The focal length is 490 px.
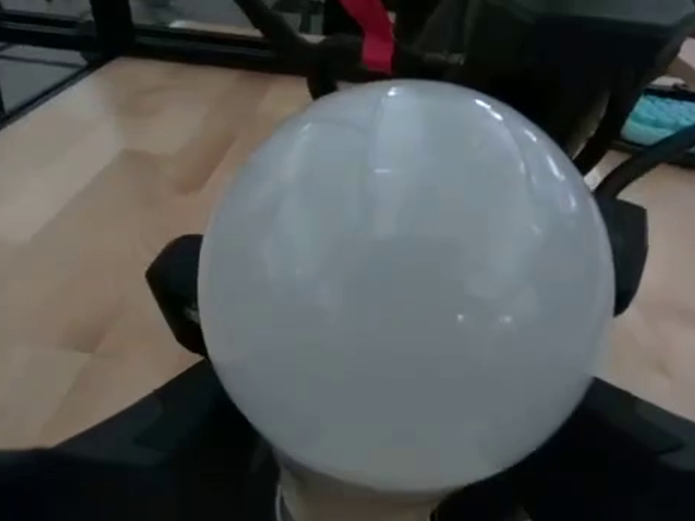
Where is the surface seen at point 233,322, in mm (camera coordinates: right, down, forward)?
(-15, 8, 62)

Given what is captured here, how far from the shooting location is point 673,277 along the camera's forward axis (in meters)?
0.34

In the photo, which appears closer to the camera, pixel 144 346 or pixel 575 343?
pixel 575 343

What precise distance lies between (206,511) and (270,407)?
27mm

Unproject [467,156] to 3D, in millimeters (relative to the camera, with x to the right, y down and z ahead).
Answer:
(15, -13, 62)

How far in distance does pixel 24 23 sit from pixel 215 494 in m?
0.76

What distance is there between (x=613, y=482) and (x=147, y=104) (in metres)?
0.54

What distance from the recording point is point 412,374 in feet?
0.18

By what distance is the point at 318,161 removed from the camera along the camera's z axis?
2.47 inches

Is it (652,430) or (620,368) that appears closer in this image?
(652,430)

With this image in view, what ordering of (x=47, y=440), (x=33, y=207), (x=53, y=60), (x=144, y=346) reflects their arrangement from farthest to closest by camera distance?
1. (x=53, y=60)
2. (x=33, y=207)
3. (x=144, y=346)
4. (x=47, y=440)

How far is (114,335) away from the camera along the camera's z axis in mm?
256

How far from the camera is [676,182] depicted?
0.46m

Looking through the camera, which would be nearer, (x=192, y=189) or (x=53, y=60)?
(x=192, y=189)

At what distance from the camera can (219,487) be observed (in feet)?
0.26

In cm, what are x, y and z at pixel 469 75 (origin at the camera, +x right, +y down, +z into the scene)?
(3.8, -5.8, 15.5)

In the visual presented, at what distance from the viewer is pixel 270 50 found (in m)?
0.60

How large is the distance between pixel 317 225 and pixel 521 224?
2.4cm

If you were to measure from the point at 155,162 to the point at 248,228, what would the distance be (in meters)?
0.38

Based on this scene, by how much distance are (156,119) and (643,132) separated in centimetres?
46.8

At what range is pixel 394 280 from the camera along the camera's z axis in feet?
0.19

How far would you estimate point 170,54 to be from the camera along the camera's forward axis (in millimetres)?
610

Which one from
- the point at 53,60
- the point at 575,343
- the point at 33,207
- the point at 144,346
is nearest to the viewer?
the point at 575,343
